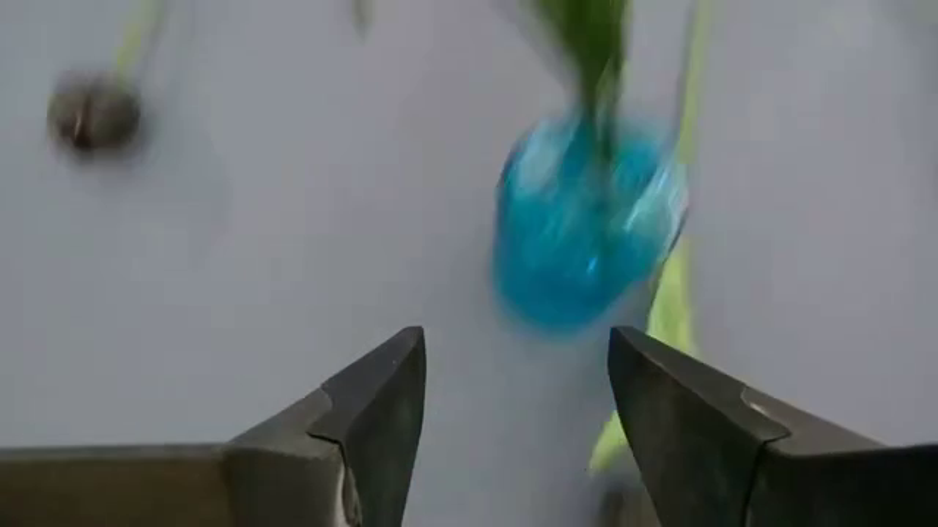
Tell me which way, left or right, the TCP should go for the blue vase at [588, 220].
right
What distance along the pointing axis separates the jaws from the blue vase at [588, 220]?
53 mm
